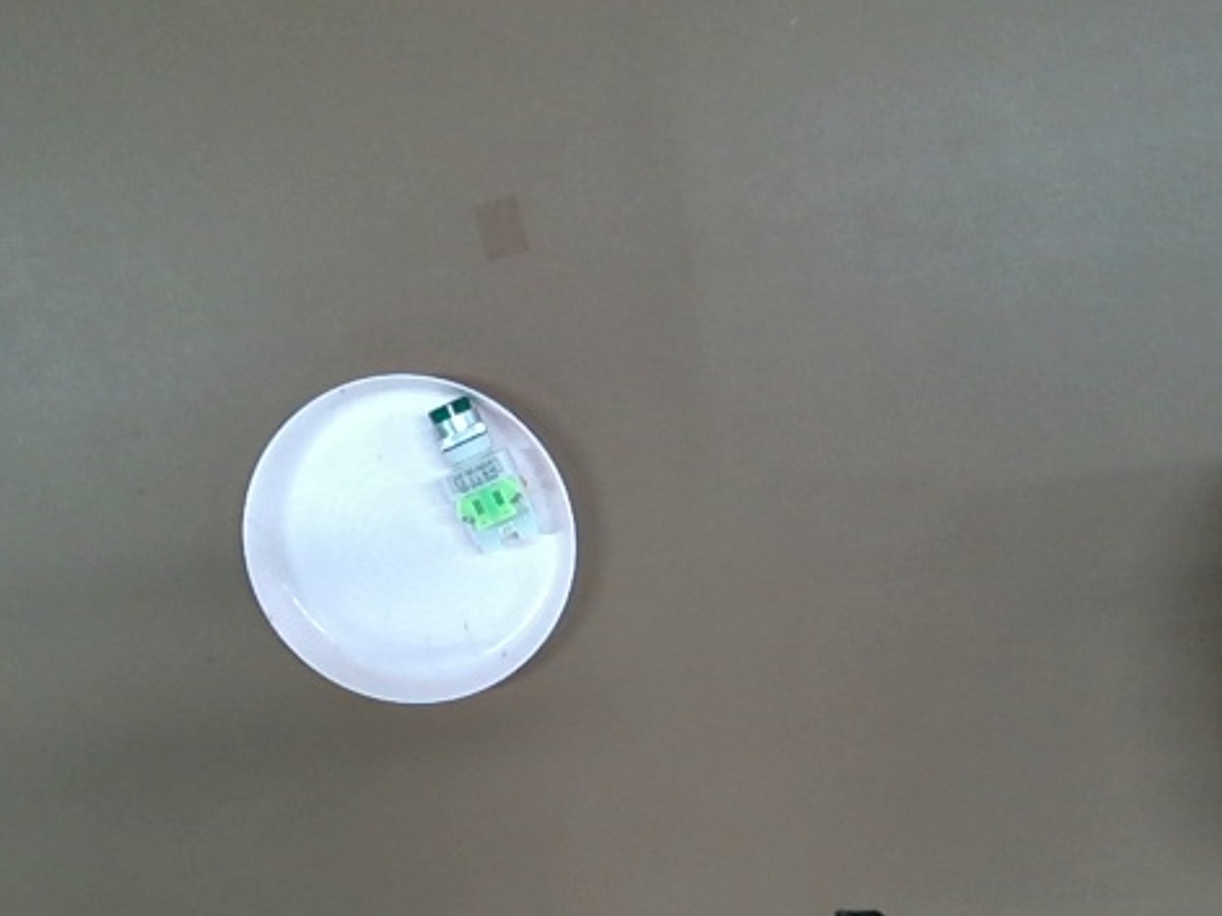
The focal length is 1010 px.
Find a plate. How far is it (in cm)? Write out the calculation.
Location: (372, 577)
Endpoints: (245, 538), (574, 538)
Apparent span = 574 - 245 = 329 px
Physical span: about 18.5 cm
Depth = focal length * physical span / apparent span = 1010 * 18.5 / 329 = 56.8 cm
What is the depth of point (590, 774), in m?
0.595
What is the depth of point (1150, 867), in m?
0.593
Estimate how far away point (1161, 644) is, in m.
0.567
